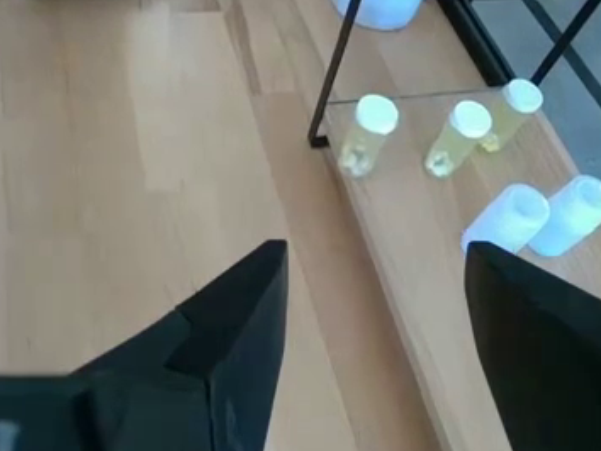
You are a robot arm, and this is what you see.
Along where the gripper points, the separation between its tips and the white ribbed cap near column 376, row 111 is 248 mm.
The side of the gripper that the small white cylindrical bottle near column 583, row 204 is on is the right.
Measured along the approach axis, the fingertips are short of the small white cylindrical bottle near column 583, row 204 by 224 mm.
